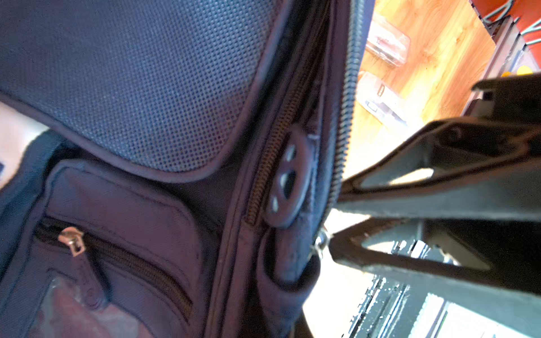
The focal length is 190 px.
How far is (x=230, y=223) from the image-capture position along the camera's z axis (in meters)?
0.079

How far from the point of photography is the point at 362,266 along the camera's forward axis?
81mm

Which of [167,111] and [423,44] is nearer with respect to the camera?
[167,111]

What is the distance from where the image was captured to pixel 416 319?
0.320 meters

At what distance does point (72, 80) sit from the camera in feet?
0.298

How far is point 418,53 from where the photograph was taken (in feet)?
1.072

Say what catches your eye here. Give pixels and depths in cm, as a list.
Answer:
- bag (146, 87): 8.4 cm

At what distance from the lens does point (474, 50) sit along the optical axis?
1.223ft

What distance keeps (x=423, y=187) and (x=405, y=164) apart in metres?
0.029

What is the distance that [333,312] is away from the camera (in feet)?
0.895

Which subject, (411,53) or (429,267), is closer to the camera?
(429,267)

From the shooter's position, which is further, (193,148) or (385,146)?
(385,146)

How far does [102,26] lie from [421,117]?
16.02 inches

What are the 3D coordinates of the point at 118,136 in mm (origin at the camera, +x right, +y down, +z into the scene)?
(-70, -11, 85)

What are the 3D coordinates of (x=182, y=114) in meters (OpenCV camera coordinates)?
(-0.038, -0.019, 0.079)

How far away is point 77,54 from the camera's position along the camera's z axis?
0.092 meters

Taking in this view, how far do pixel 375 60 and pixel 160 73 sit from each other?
1.051 ft

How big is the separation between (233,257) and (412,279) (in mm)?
74
